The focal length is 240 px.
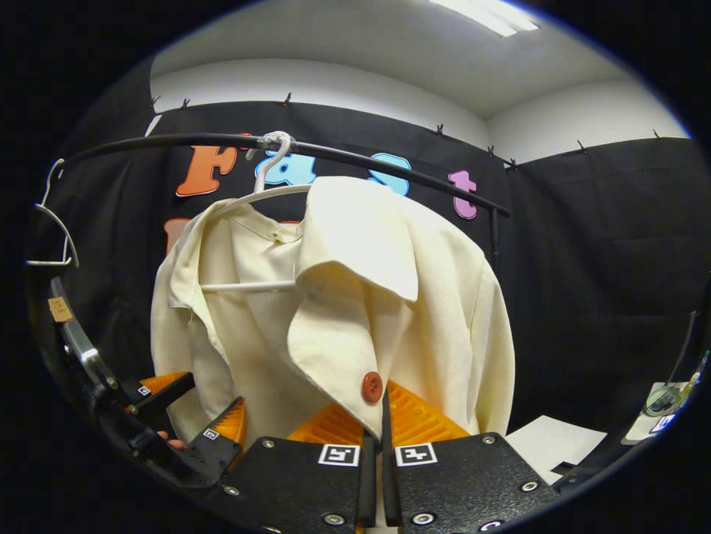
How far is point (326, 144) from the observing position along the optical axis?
0.846m

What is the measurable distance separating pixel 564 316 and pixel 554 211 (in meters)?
0.645

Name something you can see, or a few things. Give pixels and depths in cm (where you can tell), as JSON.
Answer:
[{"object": "bare hanger", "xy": [64, 227]}, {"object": "white sheet", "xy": [553, 441]}, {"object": "rail", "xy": [355, 158], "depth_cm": 27.0}, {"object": "red button", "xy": [372, 386], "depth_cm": 9.9}]

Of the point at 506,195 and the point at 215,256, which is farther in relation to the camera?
the point at 506,195

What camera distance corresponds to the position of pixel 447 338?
142 mm

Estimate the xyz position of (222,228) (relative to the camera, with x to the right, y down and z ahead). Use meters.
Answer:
(-0.154, -0.050, 0.239)

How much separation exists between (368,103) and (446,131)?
3.099 feet

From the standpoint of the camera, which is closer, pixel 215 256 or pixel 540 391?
pixel 215 256

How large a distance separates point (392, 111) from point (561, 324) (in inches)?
85.65

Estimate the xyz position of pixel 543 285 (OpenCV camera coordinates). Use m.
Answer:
(0.974, 0.106, 0.945)

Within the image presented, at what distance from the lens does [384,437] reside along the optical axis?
0.235 ft

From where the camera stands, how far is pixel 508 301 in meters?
1.056

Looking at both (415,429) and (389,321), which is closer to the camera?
(415,429)

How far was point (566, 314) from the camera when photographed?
796 millimetres

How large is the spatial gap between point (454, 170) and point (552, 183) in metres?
0.637

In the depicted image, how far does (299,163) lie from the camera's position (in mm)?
812

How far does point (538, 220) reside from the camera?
1011 millimetres

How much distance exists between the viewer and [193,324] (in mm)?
203
